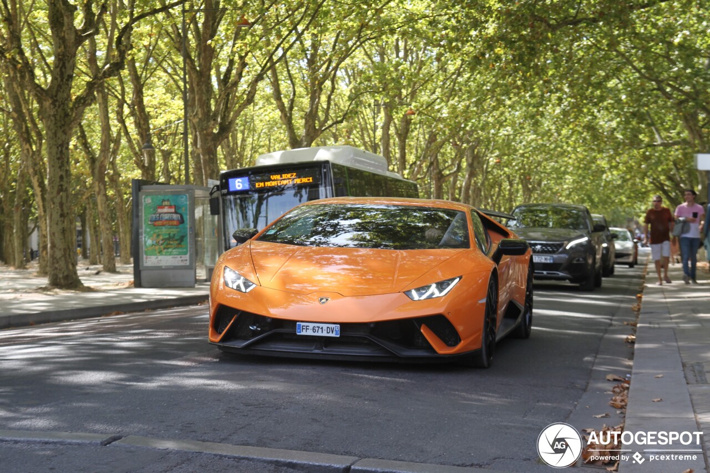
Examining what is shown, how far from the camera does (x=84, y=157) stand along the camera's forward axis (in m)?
37.4

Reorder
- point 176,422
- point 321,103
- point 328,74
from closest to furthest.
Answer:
point 176,422
point 328,74
point 321,103

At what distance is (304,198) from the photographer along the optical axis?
1606 centimetres

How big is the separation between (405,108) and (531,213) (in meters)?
12.6

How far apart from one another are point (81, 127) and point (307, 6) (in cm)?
939

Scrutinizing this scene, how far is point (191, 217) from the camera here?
20844 mm

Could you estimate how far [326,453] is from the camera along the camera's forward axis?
4.21 meters

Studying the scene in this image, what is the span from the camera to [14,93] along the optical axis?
24156 millimetres

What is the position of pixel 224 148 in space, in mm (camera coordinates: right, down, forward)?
(-5350, -3627, 36312)

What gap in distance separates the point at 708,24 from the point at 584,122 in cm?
1189

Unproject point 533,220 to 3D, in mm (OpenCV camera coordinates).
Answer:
(3838, -334, 19000)

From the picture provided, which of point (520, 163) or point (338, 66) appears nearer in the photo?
point (338, 66)

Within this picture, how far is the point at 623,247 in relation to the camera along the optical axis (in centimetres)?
3444

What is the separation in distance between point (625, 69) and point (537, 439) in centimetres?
2608

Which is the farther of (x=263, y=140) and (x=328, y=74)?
(x=263, y=140)

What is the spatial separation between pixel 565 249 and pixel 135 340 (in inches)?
417

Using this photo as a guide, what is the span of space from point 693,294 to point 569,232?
132 inches

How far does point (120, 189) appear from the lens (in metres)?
33.5

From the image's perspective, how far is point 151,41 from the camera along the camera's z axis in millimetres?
27812

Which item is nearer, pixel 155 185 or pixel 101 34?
pixel 155 185

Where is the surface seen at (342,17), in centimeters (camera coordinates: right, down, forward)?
(-34, -599, 2412)

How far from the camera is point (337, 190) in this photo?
16.3m

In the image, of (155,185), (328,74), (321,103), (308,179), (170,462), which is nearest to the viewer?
(170,462)
